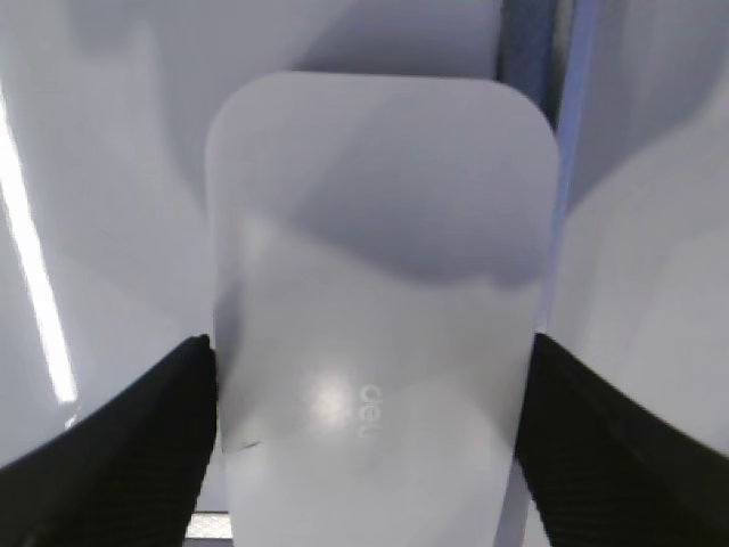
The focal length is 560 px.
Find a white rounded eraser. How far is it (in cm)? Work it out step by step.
Location: (375, 308)
Endpoints: (216, 309), (538, 309)
Span in pixels = 538 - 216 = 322 px
Real span ~ 6.0 cm
Depth = focal length * real span / span in pixels = 560 * 6.0 / 322 = 10.4 cm
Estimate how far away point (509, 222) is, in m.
0.099
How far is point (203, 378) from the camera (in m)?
0.110
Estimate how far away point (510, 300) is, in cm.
10.3
